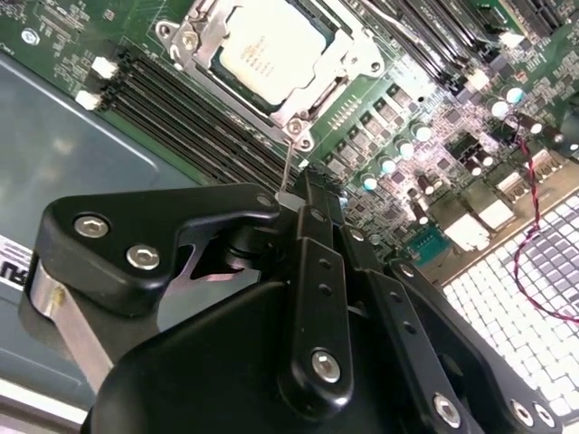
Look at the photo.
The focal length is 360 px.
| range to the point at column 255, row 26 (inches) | 7 |
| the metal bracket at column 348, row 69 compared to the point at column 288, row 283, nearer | point at column 288, row 283 |
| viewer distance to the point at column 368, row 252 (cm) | 12 |
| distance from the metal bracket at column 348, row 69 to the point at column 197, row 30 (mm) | 78 |
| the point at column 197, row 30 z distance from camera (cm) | 17 |
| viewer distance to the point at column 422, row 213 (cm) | 23 |
